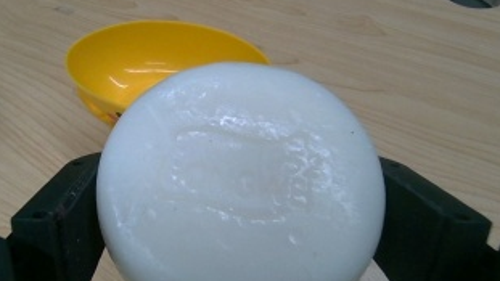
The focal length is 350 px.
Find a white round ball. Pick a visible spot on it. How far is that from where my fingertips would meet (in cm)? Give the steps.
Where the fingertips would meet: at (229, 182), depth ~ 11.2 cm
White round ball: at (240, 199), depth ~ 7.1 cm
Ahead = object depth - fingertip depth = 7.1 - 11.2 = -4.1 cm
Right of the fingertips ~ -0.1 cm
Down from the fingertips ~ 0.1 cm
Distance = sqrt(ahead**2 + right**2 + down**2) = sqrt((-4.1)**2 + (-0.1)**2 + 0.1**2) = 4.1 cm
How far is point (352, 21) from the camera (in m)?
0.289
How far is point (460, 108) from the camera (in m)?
0.231
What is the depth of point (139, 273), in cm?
7.0
